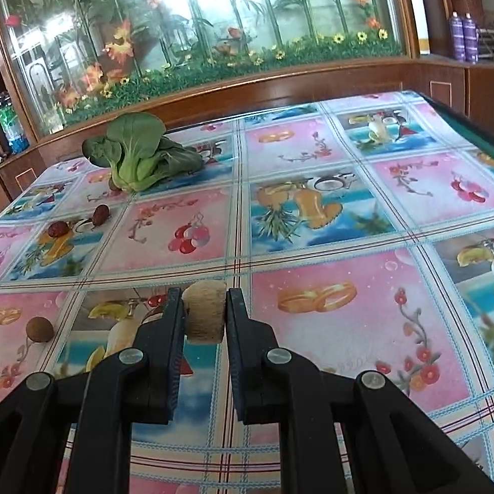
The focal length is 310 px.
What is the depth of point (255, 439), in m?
0.124
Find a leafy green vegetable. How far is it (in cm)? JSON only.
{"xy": [139, 156], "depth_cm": 38.8}
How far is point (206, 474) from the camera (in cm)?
11.3
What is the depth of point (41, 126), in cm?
133.4
